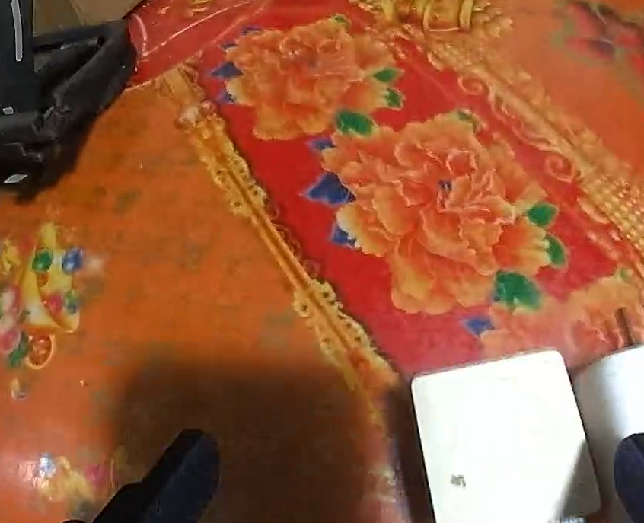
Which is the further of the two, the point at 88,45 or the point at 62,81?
the point at 88,45

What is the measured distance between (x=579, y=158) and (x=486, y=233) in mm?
63

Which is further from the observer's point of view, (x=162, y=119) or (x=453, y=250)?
(x=162, y=119)

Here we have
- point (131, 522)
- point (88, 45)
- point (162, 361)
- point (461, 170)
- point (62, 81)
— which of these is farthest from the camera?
point (88, 45)

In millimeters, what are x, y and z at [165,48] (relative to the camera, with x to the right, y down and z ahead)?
(-102, -131, 259)

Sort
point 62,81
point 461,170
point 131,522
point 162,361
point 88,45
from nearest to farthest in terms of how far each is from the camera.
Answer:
point 131,522
point 162,361
point 461,170
point 62,81
point 88,45

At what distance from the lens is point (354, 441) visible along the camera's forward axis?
144 mm

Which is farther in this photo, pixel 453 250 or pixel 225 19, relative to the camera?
pixel 225 19

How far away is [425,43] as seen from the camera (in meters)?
0.23

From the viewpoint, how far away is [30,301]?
0.19 metres

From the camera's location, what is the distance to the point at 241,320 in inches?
6.64

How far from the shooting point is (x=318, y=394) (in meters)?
0.15

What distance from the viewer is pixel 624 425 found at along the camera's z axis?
100 millimetres

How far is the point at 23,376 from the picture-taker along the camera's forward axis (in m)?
0.17

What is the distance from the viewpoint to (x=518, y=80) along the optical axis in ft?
0.69

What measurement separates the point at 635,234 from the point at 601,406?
0.10 meters

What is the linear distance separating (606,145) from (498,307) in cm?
10.3

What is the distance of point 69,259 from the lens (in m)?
0.19

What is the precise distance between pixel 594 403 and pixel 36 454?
20.4 cm

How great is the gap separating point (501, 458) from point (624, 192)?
0.14m

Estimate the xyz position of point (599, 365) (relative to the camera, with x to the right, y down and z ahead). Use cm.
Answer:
(7.5, 2.8, 11.0)

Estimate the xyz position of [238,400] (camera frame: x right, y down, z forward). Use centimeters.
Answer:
(-3.0, 4.7, 15.5)

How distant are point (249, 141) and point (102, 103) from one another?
0.10 m
